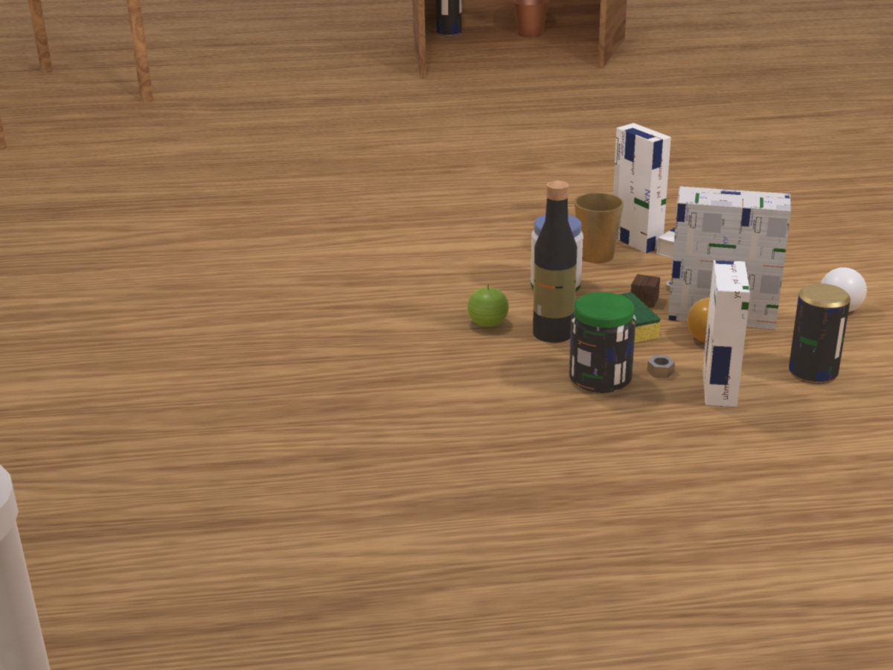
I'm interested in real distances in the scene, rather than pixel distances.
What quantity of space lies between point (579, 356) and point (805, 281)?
0.502 metres

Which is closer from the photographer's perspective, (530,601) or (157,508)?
(530,601)

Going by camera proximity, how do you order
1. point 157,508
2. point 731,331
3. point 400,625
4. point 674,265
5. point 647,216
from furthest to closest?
point 647,216 > point 674,265 > point 731,331 > point 157,508 > point 400,625

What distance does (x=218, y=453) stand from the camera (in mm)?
1534

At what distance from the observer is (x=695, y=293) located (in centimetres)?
179.0

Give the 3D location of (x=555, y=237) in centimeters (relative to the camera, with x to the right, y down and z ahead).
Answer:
(15.0, -13.5, 169.7)

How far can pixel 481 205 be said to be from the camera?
7.258ft

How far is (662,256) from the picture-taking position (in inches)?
79.32

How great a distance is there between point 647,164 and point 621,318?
17.84 inches

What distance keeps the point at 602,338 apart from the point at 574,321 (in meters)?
0.047

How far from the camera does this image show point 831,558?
1338 mm

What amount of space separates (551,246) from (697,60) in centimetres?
146.4

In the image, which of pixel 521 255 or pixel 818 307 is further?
pixel 521 255

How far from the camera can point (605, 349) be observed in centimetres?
160.6

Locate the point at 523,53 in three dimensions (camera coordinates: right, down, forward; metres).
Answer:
(0.191, -0.697, 3.052)

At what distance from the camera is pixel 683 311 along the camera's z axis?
1808mm

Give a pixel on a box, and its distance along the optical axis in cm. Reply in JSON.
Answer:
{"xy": [725, 333], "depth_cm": 155.9}

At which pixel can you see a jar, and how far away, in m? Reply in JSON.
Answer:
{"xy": [602, 342], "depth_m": 1.601}

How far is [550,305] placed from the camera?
1.739 m
